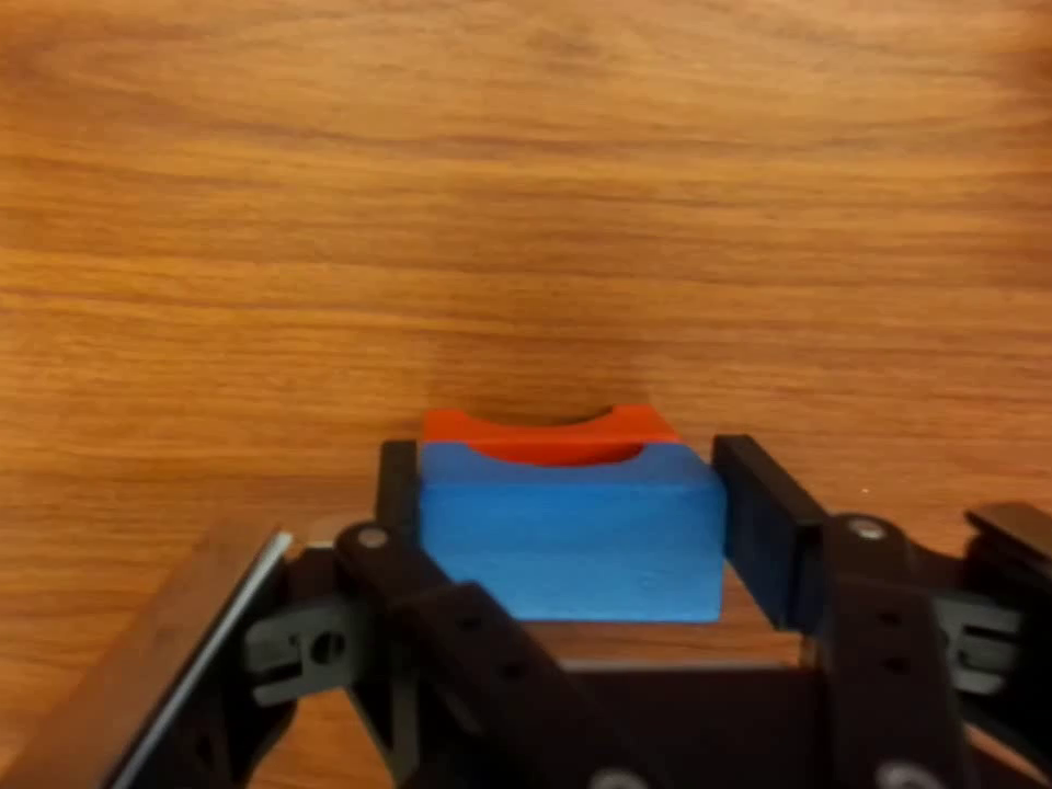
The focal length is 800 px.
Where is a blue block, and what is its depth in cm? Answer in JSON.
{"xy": [585, 540], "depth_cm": 15.6}
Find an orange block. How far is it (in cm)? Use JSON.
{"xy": [605, 439], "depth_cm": 18.2}
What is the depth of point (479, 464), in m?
0.169
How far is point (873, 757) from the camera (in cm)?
7.1
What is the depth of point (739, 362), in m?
0.219
